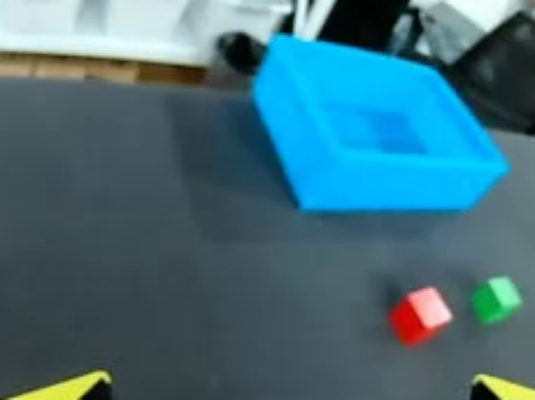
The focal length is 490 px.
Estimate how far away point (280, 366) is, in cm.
30.1
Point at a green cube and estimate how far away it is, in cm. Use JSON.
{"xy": [494, 301], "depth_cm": 40.3}
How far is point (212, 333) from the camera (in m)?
0.296
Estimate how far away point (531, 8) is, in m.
2.426
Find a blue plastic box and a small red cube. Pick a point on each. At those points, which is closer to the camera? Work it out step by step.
Blue plastic box: at (371, 131), depth ≈ 54.3 cm
Small red cube: at (422, 312), depth ≈ 34.9 cm
Depths: 34.9 < 54.3
Answer: small red cube
